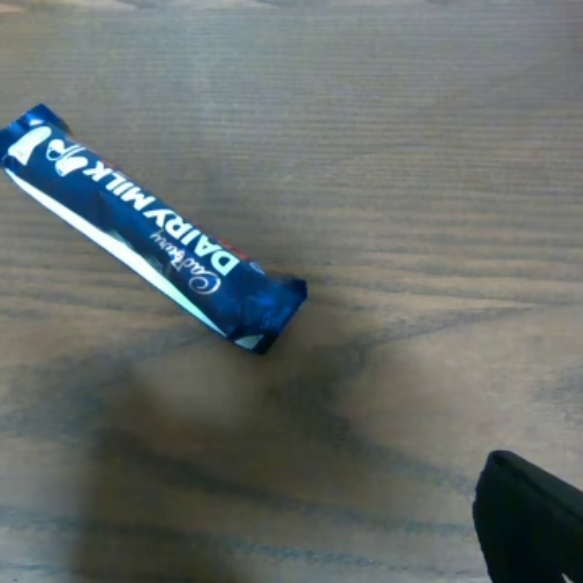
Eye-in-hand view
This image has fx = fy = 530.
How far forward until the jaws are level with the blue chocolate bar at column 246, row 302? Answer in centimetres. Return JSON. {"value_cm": 9.9}
